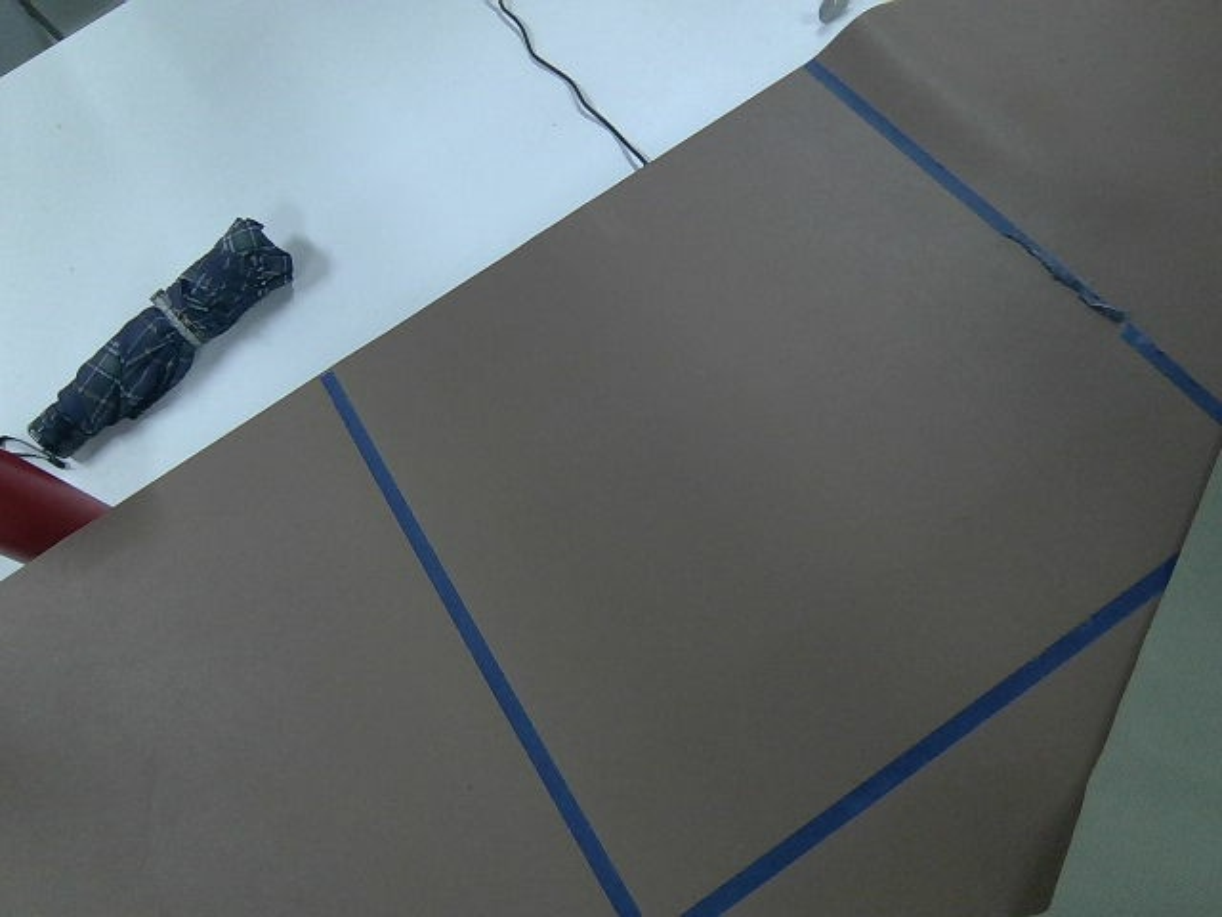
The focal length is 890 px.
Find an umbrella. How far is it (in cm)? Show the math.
Location: (146, 358)
Edge pixels: (45, 448), (270, 242)
Size in pixels = √((270 − 45)² + (448 − 242)²) = 305 px
Physical size ≈ 24.6 cm
Distance = focal length × physical size / size in pixels = 890 × 24.6 / 305 = 71.8 cm
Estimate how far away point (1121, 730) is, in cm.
42.0
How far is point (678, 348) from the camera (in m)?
0.554
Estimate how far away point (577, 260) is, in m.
0.596
